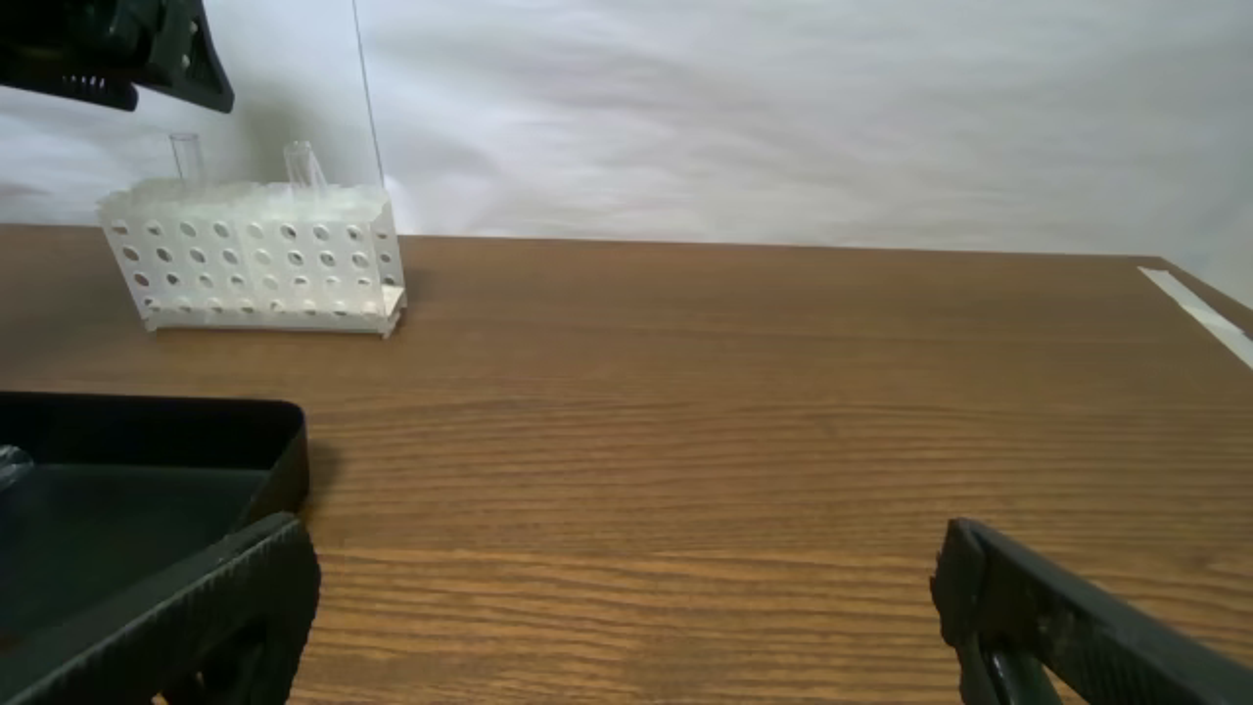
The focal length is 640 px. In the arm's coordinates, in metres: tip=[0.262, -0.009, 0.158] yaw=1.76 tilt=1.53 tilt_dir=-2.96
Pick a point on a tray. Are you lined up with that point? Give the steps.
Tray: pixel (138, 492)
Spot straight below the gripper: below the image
Error right in the image: about -0.249 m
Error up in the image: about 0.173 m
Image right, in the arm's axes = (cos(yaw), sin(yaw)) = (cos(1.76), sin(1.76)) = (-0.188, 0.982)
Image up, in the arm's axes = (-sin(yaw), cos(yaw)) = (-0.982, -0.188)
Move = error right * image right + error up * image up = -0.249 * (-0.188, 0.982) + 0.173 * (-0.982, -0.188) = (-0.123, -0.277) m
Target = tip + move = (0.262, -0.009) + (-0.123, -0.277) = (0.139, -0.286) m
Distance to move = sqrt((-0.123)^2 + (-0.277)^2) = 0.303 m
Lined up (within 0.02 m)? 0.303 >= 0.02, so no
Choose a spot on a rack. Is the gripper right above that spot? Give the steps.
Rack: pixel (257, 257)
Spot straight below the gripper: below the image
Error right in the image: about -0.256 m
Error up in the image: about 0.341 m
Image right, in the arm's axes = (cos(yaw), sin(yaw)) = (cos(1.76), sin(1.76)) = (-0.188, 0.982)
Image up, in the arm's axes = (-sin(yaw), cos(yaw)) = (-0.982, -0.188)
Move = error right * image right + error up * image up = -0.256 * (-0.188, 0.982) + 0.341 * (-0.982, -0.188) = (-0.287, -0.316) m
Target = tip + move = (0.262, -0.009) + (-0.287, -0.316) = (-0.025, -0.325) m
Distance to move = sqrt((-0.287)^2 + (-0.316)^2) = 0.427 m
Lined up (within 0.02 m)? 0.427 >= 0.02, so no
